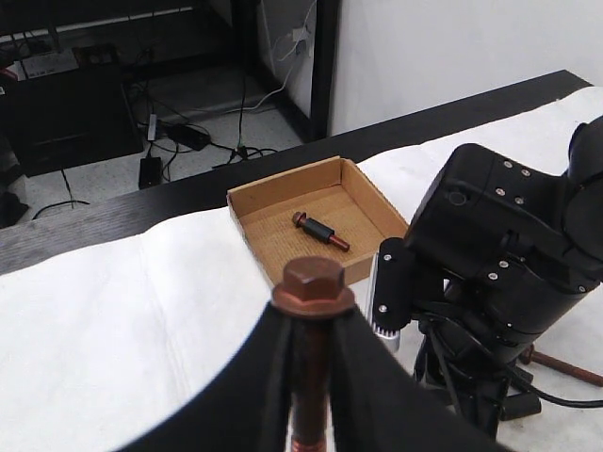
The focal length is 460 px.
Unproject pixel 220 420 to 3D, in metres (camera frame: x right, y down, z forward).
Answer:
(-0.012, 0.031, 0.067)

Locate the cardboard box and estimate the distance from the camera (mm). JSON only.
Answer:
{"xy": [283, 189], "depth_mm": 566}

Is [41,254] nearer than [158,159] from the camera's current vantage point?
Yes

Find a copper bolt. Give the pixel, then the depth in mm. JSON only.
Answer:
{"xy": [312, 288], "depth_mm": 105}

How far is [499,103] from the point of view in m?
0.761

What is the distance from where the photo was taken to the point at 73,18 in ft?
7.098

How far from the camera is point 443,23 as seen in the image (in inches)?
41.39

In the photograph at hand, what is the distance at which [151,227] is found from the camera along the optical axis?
0.544m

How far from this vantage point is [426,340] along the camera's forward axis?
0.353m

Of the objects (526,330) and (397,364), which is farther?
(526,330)

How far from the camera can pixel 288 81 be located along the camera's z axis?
74.52 inches

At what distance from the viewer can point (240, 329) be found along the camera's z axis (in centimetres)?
44.9

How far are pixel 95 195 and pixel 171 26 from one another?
1.287 meters

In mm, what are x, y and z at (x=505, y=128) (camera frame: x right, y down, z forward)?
(306, -117, 706)

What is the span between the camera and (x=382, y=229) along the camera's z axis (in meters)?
0.538

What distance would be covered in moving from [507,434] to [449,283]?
0.520ft

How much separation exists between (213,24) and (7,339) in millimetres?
2404

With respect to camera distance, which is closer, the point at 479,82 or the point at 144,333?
the point at 144,333

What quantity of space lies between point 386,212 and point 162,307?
26.0 cm
